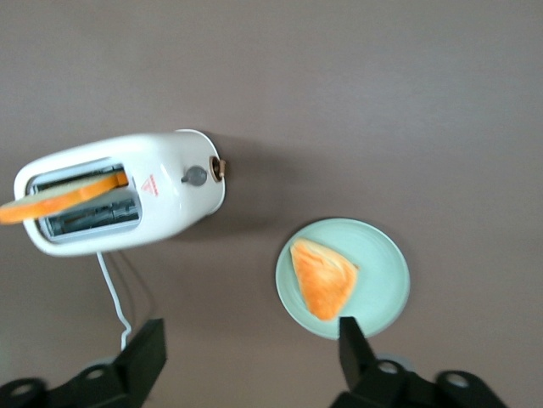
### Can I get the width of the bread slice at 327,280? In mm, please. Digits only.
98

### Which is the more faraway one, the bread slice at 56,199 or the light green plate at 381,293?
light green plate

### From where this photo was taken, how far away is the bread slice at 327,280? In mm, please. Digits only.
477

